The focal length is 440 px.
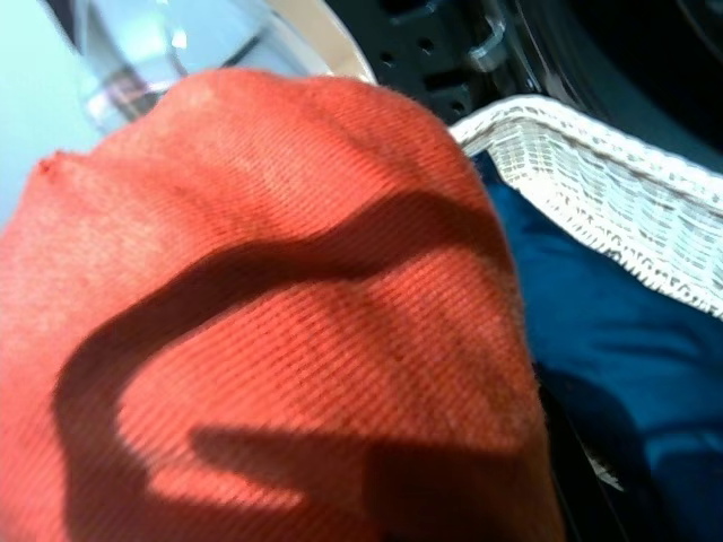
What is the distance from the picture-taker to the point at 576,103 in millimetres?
273

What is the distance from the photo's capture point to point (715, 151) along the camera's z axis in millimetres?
243

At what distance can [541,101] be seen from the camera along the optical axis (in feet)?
0.877

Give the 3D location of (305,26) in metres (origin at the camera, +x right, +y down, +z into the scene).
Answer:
(-0.036, -0.164, 0.297)

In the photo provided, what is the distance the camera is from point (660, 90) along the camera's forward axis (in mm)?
246

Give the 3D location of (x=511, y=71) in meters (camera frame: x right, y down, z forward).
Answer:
(0.098, -0.128, 0.284)

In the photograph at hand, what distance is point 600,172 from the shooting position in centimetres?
25.7

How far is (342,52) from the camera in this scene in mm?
308

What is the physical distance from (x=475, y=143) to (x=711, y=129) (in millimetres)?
128

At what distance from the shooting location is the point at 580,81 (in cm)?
26.3

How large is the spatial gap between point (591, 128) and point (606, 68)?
0.037m

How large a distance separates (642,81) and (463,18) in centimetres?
11.0

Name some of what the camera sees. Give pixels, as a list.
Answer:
- coral-red cloth (261, 317)

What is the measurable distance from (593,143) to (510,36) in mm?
84

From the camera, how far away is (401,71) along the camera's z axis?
315mm
